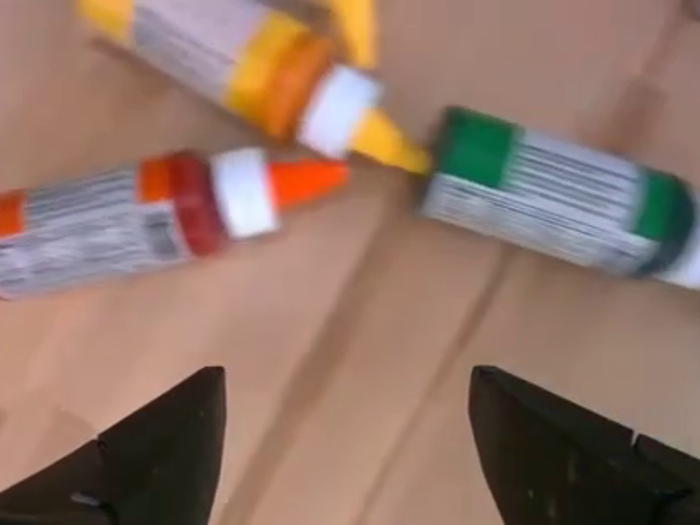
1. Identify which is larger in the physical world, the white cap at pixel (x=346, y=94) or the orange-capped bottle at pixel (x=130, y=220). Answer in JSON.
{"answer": "orange-capped bottle"}
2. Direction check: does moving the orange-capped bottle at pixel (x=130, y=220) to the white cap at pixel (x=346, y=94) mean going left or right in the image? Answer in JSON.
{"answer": "right"}
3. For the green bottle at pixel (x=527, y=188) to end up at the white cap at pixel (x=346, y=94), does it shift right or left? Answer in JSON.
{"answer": "left"}
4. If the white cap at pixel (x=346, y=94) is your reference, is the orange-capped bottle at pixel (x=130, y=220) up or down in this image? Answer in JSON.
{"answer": "down"}
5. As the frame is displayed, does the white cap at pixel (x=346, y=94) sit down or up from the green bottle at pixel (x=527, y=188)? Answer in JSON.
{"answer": "up"}
